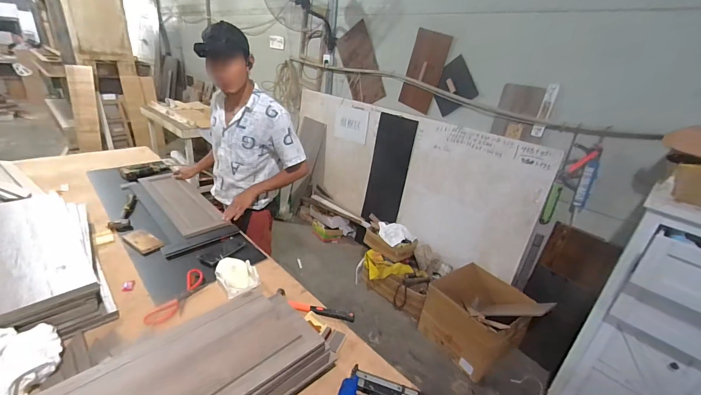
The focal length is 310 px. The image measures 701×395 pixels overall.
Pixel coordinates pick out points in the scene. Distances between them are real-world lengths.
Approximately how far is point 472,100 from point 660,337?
1.40 meters

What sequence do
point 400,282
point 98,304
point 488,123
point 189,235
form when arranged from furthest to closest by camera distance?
1. point 400,282
2. point 488,123
3. point 189,235
4. point 98,304

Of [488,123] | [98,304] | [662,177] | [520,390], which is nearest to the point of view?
[98,304]

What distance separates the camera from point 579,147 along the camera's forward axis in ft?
4.79

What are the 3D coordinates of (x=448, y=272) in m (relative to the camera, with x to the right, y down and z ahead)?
(0.667, 0.510, 2.132)

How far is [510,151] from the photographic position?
1803mm

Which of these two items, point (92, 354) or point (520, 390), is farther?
point (520, 390)

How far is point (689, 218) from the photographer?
0.88 meters

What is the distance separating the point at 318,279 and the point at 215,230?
1238 mm

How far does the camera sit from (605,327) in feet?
4.04

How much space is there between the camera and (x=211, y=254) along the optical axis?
3.718 ft

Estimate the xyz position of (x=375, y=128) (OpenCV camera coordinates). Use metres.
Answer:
(0.201, -0.563, 2.556)

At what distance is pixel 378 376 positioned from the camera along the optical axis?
0.74m

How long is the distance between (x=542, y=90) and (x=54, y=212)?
2183 millimetres

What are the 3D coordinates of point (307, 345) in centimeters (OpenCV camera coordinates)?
(-9.3, 32.0, 67.4)

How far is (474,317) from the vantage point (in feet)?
5.42

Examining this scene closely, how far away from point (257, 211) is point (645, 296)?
1496 millimetres

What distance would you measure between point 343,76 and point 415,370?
227.8 centimetres

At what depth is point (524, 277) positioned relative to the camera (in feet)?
6.80

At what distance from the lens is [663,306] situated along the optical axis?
0.97m

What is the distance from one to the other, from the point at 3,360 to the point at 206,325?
0.46 meters

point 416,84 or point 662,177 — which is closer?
point 662,177

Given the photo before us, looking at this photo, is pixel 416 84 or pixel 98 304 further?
pixel 416 84
